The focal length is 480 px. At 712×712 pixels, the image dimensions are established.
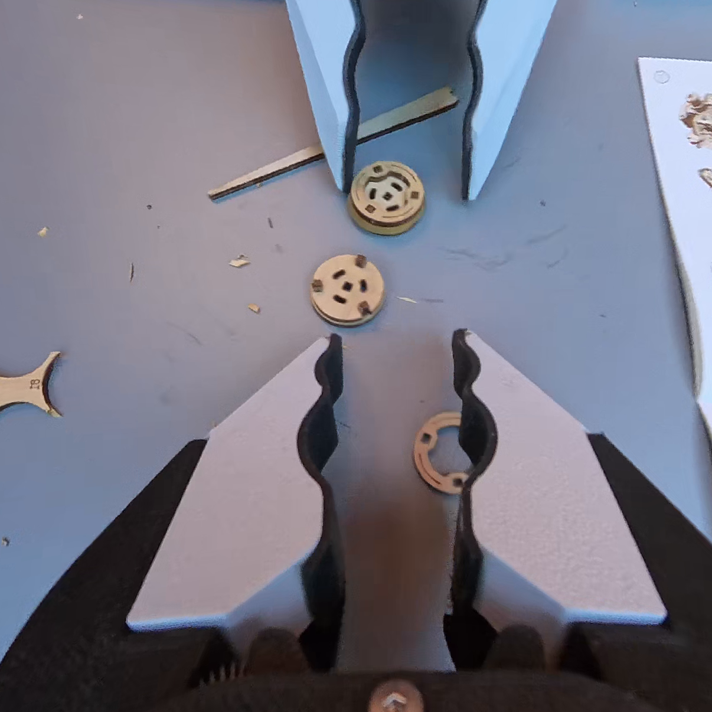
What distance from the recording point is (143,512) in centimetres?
8.1

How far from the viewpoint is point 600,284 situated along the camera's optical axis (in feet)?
0.550

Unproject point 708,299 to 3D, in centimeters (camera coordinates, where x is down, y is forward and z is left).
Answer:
(-1.9, 15.7, -12.6)

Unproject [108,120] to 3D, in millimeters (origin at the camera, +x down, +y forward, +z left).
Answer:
(-88, 198, 92)

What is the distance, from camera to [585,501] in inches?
2.94

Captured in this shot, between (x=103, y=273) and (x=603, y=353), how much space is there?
17.6 centimetres

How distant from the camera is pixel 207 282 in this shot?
174 mm

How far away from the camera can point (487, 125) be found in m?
0.156

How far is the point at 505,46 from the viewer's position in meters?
0.145

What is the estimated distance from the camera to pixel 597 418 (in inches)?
5.95

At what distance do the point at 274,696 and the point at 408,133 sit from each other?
19.1cm

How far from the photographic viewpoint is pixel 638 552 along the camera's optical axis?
0.214 feet

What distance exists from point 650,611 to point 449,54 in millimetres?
218

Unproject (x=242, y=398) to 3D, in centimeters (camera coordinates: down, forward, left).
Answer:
(1.5, 15.9, 3.5)

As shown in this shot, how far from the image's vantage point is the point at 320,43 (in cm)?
15.3
